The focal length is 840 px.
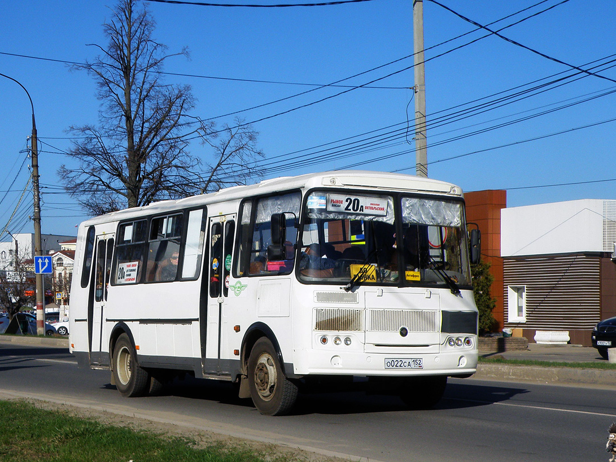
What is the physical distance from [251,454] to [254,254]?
4145mm

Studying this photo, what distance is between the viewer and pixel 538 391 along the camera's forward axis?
14305 millimetres

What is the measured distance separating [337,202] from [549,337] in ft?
77.9

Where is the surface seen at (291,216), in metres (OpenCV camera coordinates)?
(-0.20, -0.17, 10.19)

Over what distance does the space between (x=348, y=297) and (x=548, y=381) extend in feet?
26.9

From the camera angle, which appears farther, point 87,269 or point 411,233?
point 87,269

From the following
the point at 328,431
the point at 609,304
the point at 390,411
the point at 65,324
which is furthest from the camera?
the point at 65,324

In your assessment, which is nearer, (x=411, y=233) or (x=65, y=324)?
(x=411, y=233)

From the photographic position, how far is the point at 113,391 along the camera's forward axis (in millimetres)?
14486

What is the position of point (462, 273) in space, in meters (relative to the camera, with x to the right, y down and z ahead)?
(1.96, 0.54, 10.75)

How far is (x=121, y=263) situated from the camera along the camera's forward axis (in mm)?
14122

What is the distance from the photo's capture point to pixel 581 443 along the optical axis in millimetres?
8358

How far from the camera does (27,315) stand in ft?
157

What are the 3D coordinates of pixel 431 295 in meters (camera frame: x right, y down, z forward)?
(1.50, 0.79, 10.32)

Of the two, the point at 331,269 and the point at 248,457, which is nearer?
the point at 248,457

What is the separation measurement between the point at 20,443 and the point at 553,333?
26.8 m

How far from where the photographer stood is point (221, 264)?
1150 centimetres

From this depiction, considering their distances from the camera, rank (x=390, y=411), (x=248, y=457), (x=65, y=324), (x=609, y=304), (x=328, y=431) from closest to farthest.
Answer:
1. (x=248, y=457)
2. (x=328, y=431)
3. (x=390, y=411)
4. (x=609, y=304)
5. (x=65, y=324)

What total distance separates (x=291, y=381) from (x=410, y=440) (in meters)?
1.98

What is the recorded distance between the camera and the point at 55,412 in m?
9.96

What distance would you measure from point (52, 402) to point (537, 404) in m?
6.71

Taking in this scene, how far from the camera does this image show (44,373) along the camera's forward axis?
18407mm

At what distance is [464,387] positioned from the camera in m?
14.8
